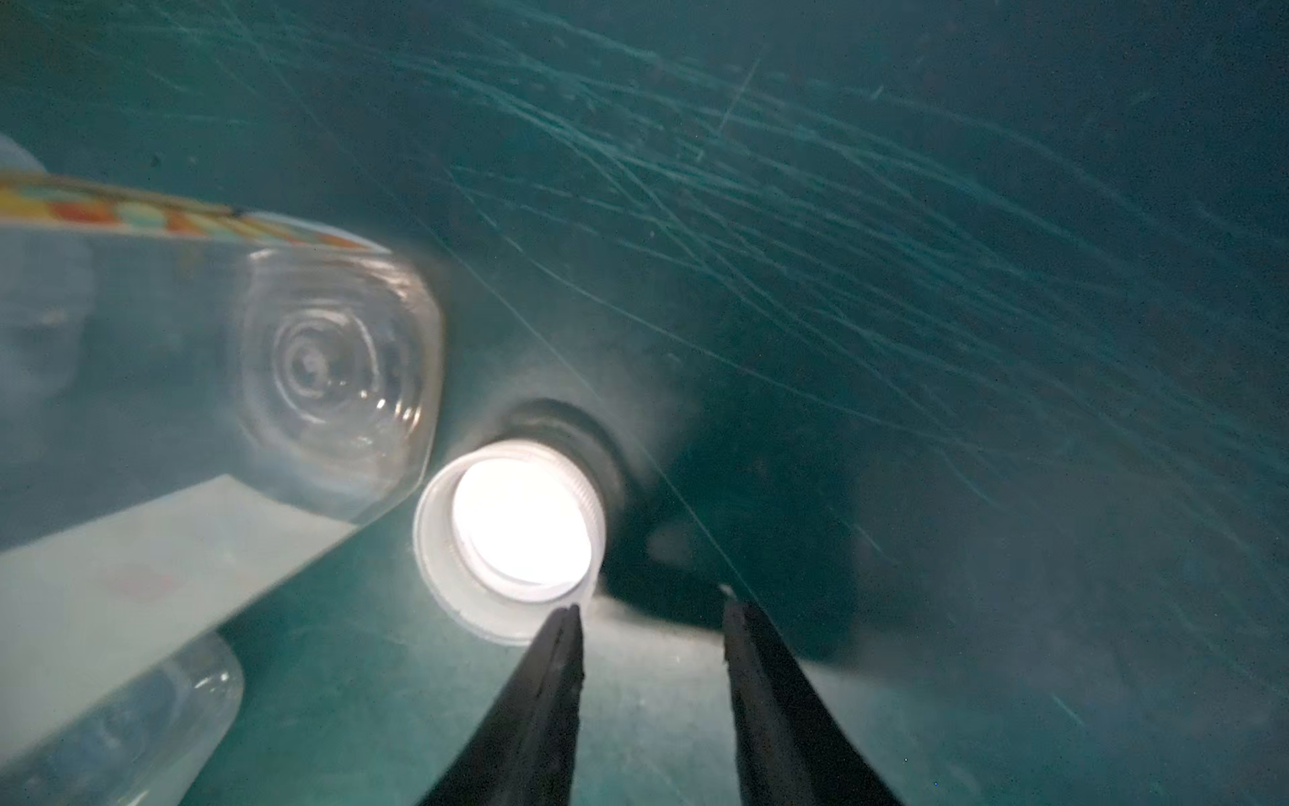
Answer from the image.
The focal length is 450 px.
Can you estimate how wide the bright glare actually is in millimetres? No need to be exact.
About 34 mm.
